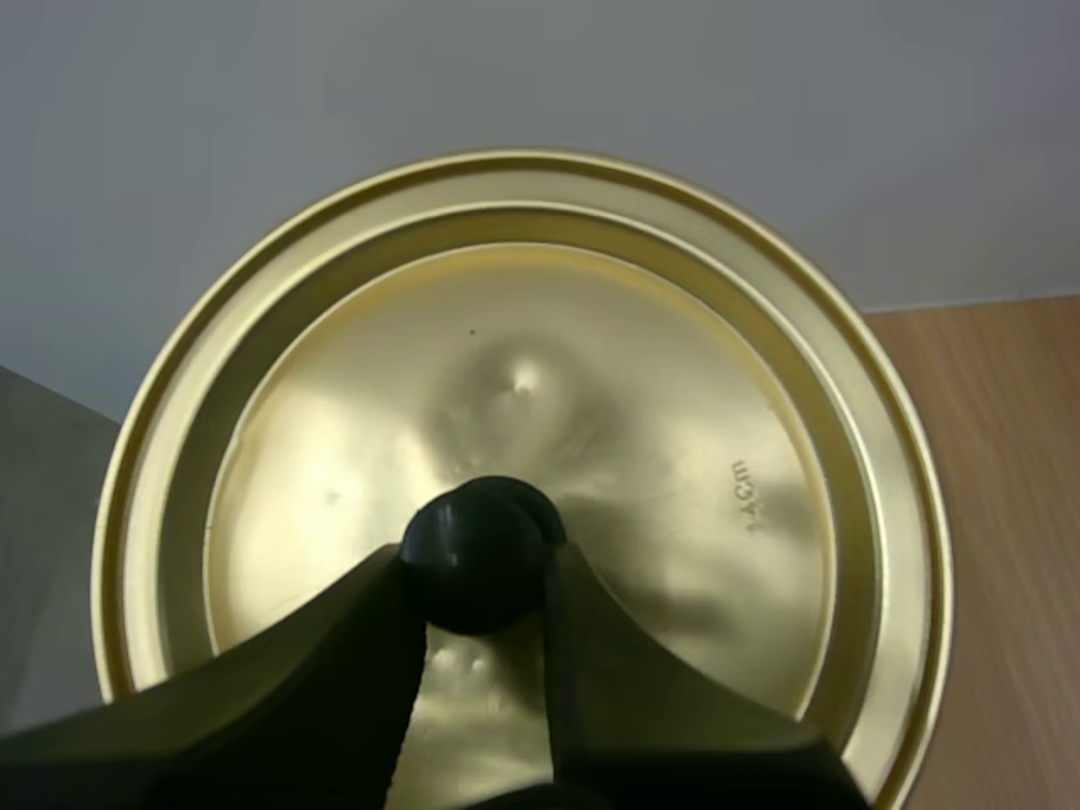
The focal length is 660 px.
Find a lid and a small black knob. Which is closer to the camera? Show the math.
Lid: at (571, 324), depth ≈ 15.4 cm
Small black knob: at (475, 544), depth ≈ 11.6 cm
Depths: 11.6 < 15.4
Closer to the camera: small black knob
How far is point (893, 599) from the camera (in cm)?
13.1
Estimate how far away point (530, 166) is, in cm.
15.1
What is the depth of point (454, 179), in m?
0.152
